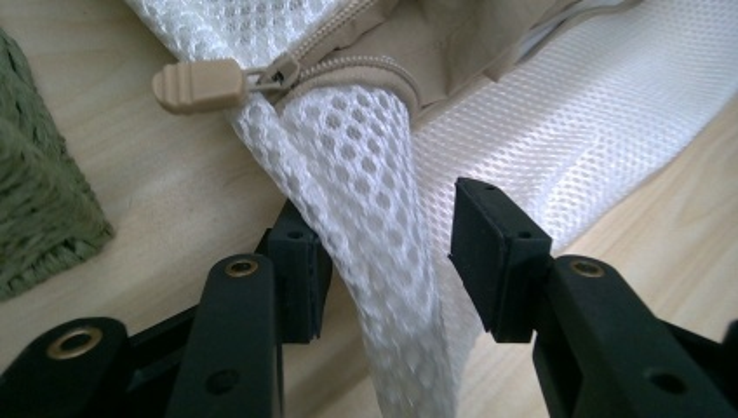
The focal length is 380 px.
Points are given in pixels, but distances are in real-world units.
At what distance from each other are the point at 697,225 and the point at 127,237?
0.232m

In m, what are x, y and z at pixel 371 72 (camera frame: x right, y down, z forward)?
(0.001, -0.034, 0.094)

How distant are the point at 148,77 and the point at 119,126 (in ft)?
0.067

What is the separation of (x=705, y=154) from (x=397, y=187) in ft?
0.656

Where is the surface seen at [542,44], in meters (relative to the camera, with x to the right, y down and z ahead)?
(0.076, -0.073, 0.166)

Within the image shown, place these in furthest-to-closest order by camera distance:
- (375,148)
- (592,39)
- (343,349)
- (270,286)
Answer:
(592,39) → (343,349) → (375,148) → (270,286)

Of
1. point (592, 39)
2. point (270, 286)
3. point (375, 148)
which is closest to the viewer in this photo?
point (270, 286)

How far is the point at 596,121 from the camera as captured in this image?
166 mm

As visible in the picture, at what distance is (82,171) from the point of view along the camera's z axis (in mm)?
112

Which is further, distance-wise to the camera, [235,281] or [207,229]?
[207,229]

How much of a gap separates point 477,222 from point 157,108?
0.109 meters

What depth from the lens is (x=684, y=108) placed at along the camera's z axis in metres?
0.184

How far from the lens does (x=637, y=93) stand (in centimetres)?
17.9

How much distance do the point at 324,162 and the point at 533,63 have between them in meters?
0.124

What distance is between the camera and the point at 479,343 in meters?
0.124

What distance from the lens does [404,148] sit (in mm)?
94

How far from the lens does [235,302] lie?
0.064 m

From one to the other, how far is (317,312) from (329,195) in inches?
1.03

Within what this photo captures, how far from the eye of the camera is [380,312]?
82mm

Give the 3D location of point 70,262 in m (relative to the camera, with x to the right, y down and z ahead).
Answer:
(-0.081, 0.014, 0.102)

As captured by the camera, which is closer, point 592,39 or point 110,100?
point 110,100

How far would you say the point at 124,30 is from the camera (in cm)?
13.0
